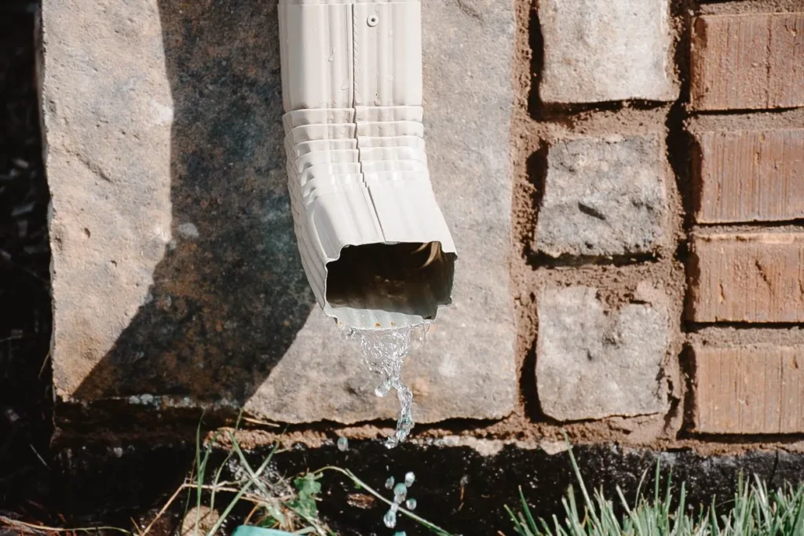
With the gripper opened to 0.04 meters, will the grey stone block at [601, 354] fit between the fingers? No
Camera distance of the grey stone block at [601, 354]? 76.2 centimeters
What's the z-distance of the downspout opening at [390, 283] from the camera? 70.8 centimeters
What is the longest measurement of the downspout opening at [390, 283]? 6.9 centimeters
